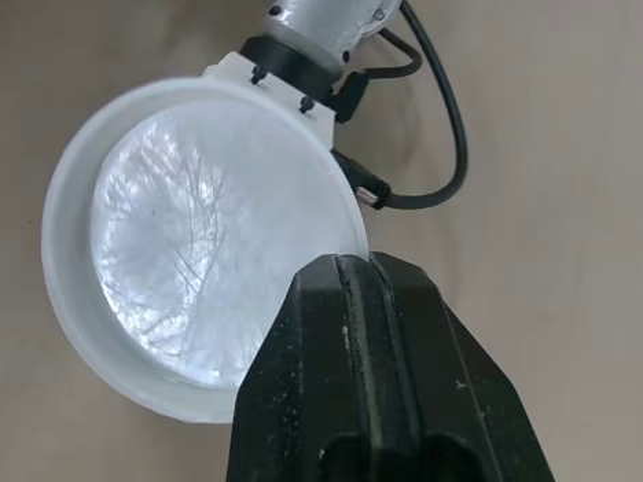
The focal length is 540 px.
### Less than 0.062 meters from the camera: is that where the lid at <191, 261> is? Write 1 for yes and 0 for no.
0

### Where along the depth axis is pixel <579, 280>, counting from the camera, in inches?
13.5 inches

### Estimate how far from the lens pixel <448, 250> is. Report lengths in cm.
31.2 centimeters

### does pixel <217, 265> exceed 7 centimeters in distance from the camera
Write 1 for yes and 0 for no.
1

